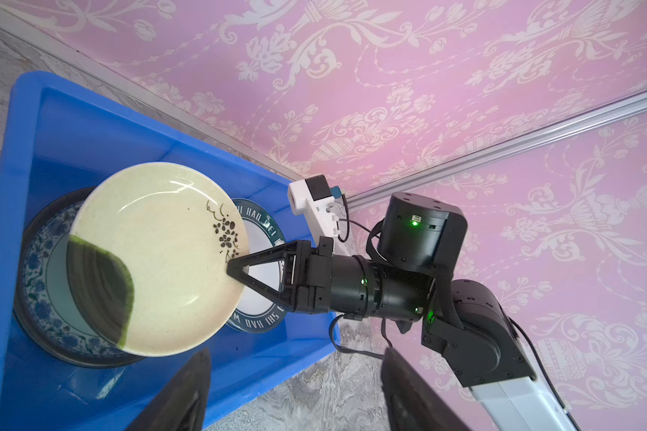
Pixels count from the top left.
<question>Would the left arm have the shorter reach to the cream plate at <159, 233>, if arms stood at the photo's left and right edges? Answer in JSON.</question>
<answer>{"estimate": "yes"}</answer>
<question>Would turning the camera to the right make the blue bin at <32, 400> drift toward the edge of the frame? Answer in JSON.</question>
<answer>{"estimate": "yes"}</answer>
